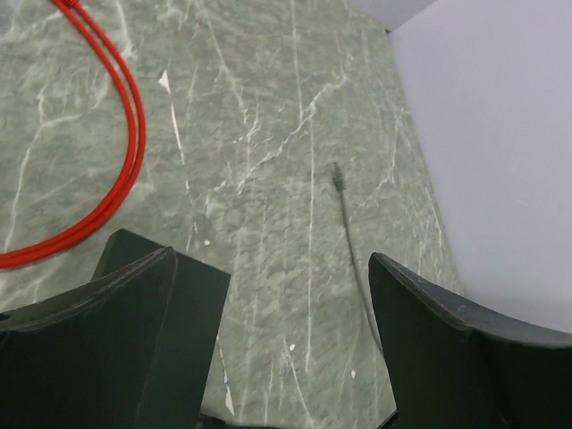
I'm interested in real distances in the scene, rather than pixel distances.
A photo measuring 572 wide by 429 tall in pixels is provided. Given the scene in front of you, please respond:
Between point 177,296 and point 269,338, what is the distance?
121 millimetres

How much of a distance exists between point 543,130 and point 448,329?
0.757 metres

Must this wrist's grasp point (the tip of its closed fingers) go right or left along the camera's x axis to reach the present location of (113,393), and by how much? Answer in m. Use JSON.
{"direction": "left", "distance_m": 0.043}

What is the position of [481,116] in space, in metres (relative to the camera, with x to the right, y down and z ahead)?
(0.410, -0.209, 0.723)

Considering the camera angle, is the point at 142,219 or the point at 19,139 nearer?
the point at 19,139

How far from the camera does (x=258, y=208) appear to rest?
38.1 cm

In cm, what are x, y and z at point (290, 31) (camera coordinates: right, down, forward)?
(0.9, -27.7, 52.0)

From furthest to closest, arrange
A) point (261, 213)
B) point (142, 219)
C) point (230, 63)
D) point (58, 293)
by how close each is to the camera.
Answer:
1. point (230, 63)
2. point (261, 213)
3. point (142, 219)
4. point (58, 293)

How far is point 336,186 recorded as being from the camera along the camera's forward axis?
497mm

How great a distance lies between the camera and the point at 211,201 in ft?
1.117

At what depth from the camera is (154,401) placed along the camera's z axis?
234 mm

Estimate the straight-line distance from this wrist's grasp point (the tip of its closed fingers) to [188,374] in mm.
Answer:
159

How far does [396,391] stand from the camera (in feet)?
0.364

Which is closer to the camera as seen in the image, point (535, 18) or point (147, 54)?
point (147, 54)

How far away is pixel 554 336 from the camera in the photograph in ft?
0.208

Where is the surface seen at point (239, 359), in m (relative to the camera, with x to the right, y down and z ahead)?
(-0.041, 0.130, 0.317)

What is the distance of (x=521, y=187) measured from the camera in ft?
2.245

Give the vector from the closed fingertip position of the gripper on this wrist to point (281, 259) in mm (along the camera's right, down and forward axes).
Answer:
(3, 29, 237)

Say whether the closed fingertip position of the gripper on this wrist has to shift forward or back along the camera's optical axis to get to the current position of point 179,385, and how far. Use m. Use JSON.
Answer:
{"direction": "forward", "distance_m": 0.100}

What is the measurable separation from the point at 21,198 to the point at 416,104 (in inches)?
31.42

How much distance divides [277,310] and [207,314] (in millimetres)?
101

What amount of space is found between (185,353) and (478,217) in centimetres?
69.4

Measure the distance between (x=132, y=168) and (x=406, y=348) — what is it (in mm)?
261

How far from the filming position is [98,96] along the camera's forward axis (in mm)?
288

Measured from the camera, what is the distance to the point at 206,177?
343mm

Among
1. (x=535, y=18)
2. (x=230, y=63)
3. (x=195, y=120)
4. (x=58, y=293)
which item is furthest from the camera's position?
(x=535, y=18)

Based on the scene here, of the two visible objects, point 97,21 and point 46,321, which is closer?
point 46,321
